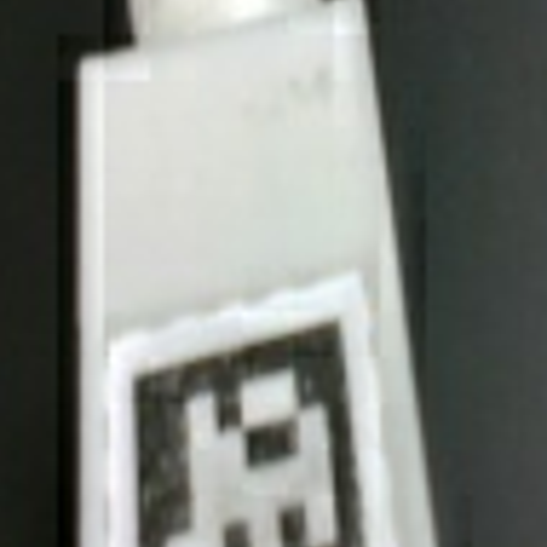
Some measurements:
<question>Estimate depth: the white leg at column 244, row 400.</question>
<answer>81 millimeters</answer>
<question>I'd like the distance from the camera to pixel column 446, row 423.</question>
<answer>113 millimeters</answer>
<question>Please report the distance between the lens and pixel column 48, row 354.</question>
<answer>120 millimeters</answer>
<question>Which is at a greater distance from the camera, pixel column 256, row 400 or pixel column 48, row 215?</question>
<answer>pixel column 48, row 215</answer>
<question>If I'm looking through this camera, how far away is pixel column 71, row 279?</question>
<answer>124 millimeters</answer>
